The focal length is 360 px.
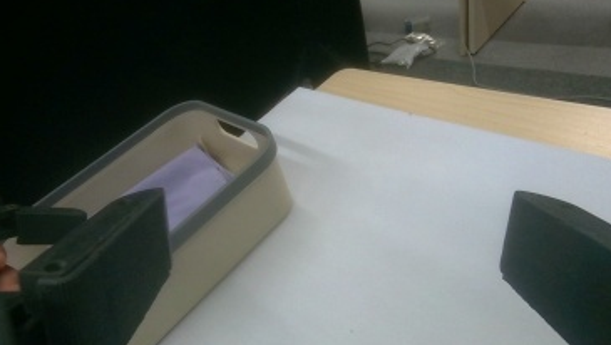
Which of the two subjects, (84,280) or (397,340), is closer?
(84,280)

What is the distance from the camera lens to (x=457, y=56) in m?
1.73

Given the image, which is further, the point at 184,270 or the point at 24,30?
the point at 24,30

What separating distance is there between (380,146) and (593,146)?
20.3 centimetres

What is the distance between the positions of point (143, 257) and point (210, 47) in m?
1.11

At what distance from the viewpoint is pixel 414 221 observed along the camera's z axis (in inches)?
12.96

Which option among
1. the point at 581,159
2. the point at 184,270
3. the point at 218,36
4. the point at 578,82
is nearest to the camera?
the point at 184,270

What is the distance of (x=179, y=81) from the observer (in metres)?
1.08

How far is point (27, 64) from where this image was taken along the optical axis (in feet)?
2.57

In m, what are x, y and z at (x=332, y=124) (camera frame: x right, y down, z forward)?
(0.035, -0.062, 0.473)

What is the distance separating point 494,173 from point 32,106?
95.8 cm

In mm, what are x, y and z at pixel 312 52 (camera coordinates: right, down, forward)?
(27, -480, 1465)

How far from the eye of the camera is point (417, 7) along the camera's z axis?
2211 mm

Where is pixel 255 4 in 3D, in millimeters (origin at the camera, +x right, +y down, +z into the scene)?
(-153, -514, 1112)

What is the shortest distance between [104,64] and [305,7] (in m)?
0.68

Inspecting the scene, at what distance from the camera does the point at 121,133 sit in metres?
1.03

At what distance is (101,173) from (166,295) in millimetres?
186

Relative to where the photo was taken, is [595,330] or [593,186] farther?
[593,186]

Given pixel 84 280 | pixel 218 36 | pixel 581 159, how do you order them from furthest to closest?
pixel 218 36
pixel 581 159
pixel 84 280

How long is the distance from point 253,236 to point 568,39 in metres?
1.81

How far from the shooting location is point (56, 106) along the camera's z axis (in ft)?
2.84

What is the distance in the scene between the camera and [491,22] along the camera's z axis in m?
1.68

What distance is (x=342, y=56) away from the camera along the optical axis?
1.48 metres
